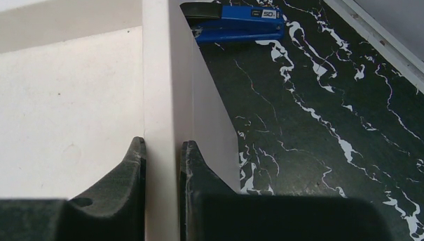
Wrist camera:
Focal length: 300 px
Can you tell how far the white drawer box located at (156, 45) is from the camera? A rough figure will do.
0.14 metres.
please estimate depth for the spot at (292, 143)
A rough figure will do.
0.39 metres.
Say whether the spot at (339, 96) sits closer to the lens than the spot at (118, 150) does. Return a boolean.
False
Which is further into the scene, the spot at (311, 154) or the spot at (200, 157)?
The spot at (311, 154).
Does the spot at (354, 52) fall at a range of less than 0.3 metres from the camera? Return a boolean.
False
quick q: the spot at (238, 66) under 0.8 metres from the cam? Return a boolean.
True
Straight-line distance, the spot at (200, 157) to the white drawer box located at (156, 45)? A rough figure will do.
0.06 metres.
